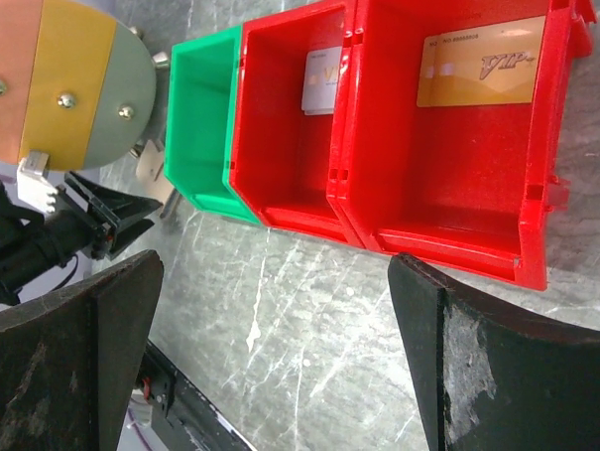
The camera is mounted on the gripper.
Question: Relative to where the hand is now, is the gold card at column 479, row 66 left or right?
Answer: Right.

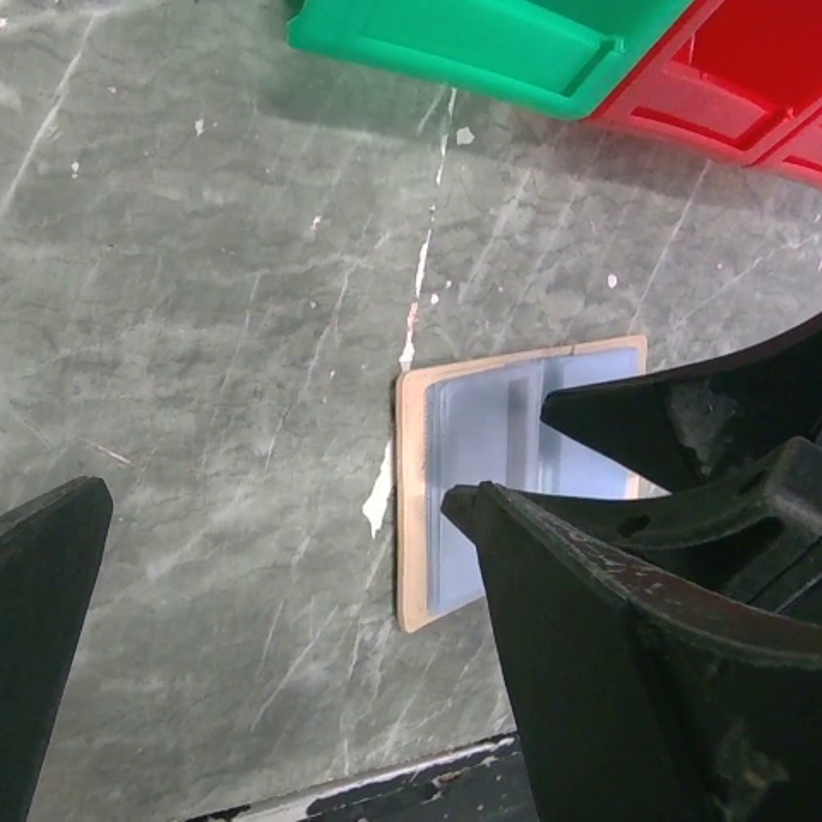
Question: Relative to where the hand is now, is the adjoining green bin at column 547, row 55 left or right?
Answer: Right.

